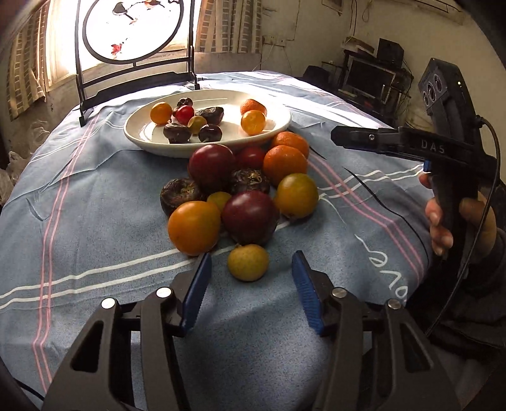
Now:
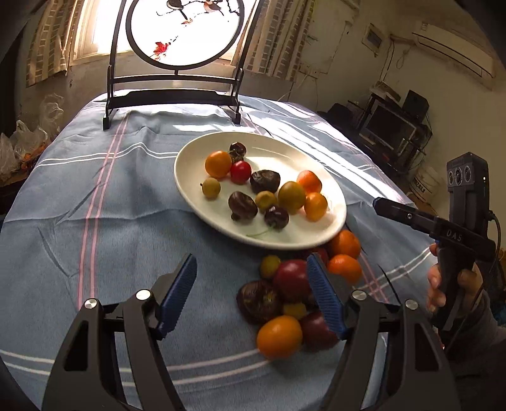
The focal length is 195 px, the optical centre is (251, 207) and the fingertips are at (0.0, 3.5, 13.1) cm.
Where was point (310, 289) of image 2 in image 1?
[230, 171]
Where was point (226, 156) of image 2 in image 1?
[167, 104]
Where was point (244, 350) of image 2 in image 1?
[165, 249]
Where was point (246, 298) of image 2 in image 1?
[163, 192]
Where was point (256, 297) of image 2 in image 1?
[172, 188]
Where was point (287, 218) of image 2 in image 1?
[220, 132]
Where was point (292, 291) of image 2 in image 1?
[207, 174]
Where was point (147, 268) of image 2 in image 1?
[97, 195]
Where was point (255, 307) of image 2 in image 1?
[170, 198]
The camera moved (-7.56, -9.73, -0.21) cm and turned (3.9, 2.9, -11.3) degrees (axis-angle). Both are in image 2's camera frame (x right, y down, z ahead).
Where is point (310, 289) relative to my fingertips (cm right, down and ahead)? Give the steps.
In image 1: (230, 171)
Lens distortion: too large to triangulate
Depth by eye: about 15.4 cm
Right of the camera: about 5.2 cm
Down from the camera: about 7.2 cm
Offset = (right, down, depth) - fingertips = (5.2, 7.2, 15.4) - (0.0, 3.5, 13.1) = (5.2, 3.7, 2.3) cm
Between the fingers? no
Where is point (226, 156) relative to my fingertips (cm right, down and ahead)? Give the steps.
In image 1: (167, 104)
Lens distortion: too large to triangulate
Depth by eye: about 26.8 cm
Right of the camera: about -3.5 cm
Down from the camera: about -7.3 cm
Offset = (right, down, depth) - fingertips = (-3.5, -7.3, 26.8) - (0.0, 3.5, 13.1) = (-3.5, -10.8, 13.7) cm
Between the fingers? no
